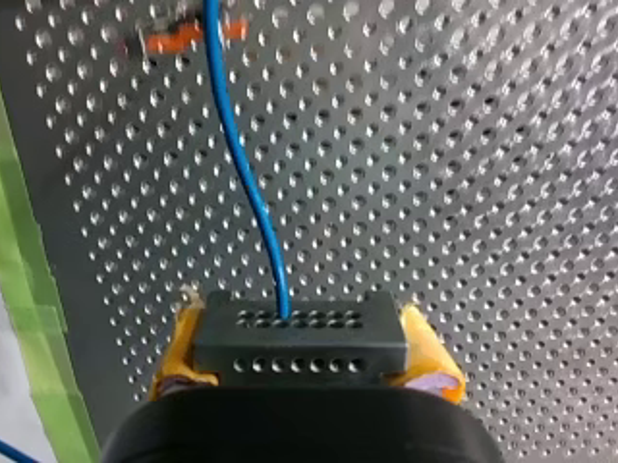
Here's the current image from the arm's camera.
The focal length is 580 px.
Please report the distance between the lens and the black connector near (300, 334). 114 mm
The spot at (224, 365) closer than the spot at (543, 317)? Yes
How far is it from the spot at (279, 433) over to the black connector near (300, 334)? 41 mm
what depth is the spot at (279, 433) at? 74 mm
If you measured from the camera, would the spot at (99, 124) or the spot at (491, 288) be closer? The spot at (99, 124)
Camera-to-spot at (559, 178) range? 377 mm
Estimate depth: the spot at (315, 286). 422 mm
